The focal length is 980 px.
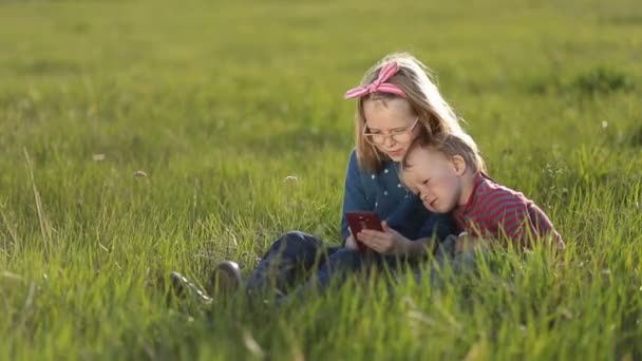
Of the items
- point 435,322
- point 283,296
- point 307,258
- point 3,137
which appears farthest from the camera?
point 3,137

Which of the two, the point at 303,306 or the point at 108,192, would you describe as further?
the point at 108,192

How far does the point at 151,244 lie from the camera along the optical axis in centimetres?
369

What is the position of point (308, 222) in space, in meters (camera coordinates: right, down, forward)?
(-0.05, 0.19, 4.39)

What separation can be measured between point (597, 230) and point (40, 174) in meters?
2.90

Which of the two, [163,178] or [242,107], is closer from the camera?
[163,178]

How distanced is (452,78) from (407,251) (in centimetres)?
738

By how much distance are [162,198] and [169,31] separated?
13.8m

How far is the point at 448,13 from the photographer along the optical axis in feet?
64.4

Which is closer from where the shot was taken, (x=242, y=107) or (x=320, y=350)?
(x=320, y=350)

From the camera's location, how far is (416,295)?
294 centimetres

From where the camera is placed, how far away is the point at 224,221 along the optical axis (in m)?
4.39

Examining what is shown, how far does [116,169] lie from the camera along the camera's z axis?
5617mm

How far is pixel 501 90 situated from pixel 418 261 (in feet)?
20.6

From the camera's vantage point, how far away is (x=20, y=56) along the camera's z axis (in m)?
13.7

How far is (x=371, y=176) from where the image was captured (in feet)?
13.5

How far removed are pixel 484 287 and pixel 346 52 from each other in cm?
1124

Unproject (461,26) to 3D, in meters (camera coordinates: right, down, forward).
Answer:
(2.41, -2.63, 16.86)

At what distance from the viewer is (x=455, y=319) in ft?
9.14

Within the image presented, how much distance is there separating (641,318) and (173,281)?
146 cm

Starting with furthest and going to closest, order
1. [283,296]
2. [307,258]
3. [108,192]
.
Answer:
[108,192] > [307,258] > [283,296]

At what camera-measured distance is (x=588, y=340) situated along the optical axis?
2684 millimetres

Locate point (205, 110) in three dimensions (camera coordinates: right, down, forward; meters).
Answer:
(-1.00, -0.61, 8.53)
